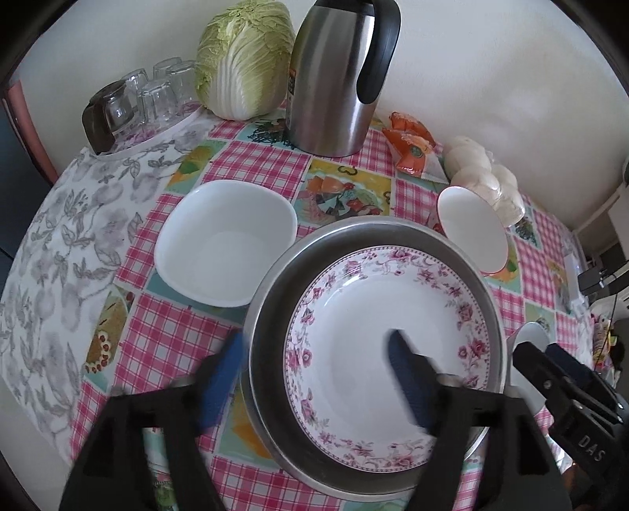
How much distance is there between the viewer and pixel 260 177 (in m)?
0.28

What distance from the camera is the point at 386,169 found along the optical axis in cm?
31.9

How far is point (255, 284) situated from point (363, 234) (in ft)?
0.36

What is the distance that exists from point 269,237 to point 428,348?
180 millimetres

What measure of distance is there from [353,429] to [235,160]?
0.33 m

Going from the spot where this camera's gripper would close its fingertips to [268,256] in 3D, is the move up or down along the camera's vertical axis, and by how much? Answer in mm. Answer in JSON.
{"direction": "up", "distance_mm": 48}

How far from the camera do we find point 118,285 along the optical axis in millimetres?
201

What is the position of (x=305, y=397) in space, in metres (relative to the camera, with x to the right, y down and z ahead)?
(-0.005, 0.084, 0.145)

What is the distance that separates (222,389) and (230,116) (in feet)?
1.21

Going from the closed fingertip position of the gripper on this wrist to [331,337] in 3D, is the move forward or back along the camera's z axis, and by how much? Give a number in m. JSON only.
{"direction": "forward", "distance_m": 0.054}

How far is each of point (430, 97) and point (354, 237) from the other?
391 mm

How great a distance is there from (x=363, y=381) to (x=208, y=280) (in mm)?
167

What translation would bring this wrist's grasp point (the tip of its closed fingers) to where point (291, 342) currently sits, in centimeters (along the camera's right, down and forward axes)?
(-1.4, 1.2, 2.0)

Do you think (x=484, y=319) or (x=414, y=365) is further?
(x=484, y=319)

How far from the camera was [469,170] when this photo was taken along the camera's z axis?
265mm

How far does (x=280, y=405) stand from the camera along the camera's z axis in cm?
13.3

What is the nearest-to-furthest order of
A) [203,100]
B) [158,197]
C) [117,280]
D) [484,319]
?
[484,319]
[117,280]
[158,197]
[203,100]

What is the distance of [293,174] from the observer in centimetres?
28.8

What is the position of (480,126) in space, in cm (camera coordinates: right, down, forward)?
(34.9, -30.0, 34.6)

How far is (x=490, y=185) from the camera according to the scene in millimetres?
254

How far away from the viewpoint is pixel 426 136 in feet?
1.10

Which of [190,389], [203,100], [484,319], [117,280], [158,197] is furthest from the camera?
[203,100]

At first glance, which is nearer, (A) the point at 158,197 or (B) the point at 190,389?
(B) the point at 190,389

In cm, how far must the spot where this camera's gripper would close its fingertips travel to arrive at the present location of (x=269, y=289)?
4.7

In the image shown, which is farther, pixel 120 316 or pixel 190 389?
pixel 120 316

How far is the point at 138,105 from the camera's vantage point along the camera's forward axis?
0.25m

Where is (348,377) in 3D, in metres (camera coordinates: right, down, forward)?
(0.027, 0.083, 0.174)
